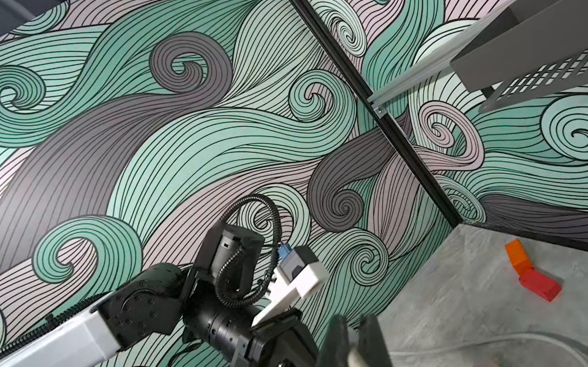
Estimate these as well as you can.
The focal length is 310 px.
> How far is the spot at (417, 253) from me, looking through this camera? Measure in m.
0.831
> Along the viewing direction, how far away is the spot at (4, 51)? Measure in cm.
72.4
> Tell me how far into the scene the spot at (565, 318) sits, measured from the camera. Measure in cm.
39.5
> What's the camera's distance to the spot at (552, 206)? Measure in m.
0.490
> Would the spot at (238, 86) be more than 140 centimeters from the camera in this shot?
Nope.
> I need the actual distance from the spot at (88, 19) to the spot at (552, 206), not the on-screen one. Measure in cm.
101.4
